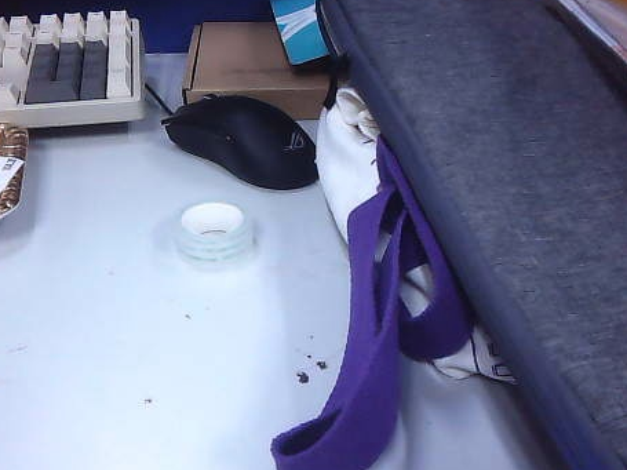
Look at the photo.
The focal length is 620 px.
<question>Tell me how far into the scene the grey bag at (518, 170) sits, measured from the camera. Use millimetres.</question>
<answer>284 mm</answer>
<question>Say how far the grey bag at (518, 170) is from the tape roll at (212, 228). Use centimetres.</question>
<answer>17.0 cm</answer>
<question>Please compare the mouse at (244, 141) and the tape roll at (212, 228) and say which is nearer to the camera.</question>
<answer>The tape roll</answer>
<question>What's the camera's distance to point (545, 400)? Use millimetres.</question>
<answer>208 mm</answer>
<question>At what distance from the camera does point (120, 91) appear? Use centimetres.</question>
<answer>46.0 cm</answer>
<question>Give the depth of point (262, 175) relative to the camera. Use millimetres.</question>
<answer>415 mm</answer>
